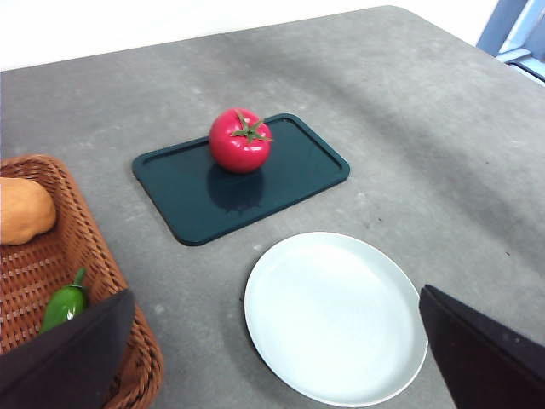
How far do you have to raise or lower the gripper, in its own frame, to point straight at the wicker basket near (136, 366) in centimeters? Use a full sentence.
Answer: The vertical component of the wicker basket near (136, 366)'s offset from the gripper axis, in the wrist image, is 14.5 centimetres down.
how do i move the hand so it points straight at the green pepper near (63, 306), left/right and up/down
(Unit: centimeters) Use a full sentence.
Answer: To point right at the green pepper near (63, 306), I need to shift 17.9 centimetres to the left and 12.0 centimetres down.
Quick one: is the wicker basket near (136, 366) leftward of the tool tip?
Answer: yes
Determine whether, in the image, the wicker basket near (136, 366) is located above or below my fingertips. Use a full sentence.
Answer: In the image, the wicker basket near (136, 366) is below the fingertips.
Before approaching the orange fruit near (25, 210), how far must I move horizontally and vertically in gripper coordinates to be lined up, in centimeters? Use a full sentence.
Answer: The sideways and vertical offset from the gripper's axis to the orange fruit near (25, 210) is 23.7 centimetres to the left and 6.1 centimetres down.
